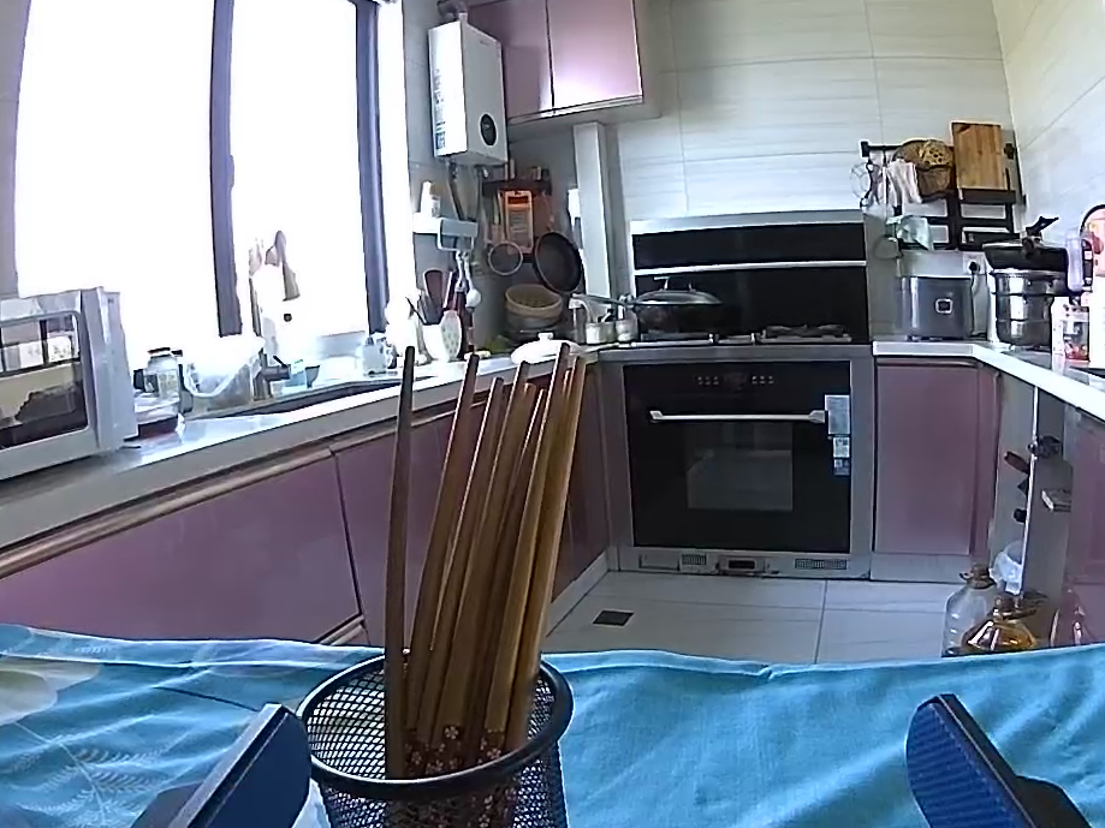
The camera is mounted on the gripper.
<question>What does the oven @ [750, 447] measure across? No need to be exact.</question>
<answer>0.9 metres.</answer>
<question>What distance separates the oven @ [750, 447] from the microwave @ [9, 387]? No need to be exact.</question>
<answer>2.1 metres.</answer>
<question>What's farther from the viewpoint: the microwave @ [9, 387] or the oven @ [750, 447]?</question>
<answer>The oven.</answer>
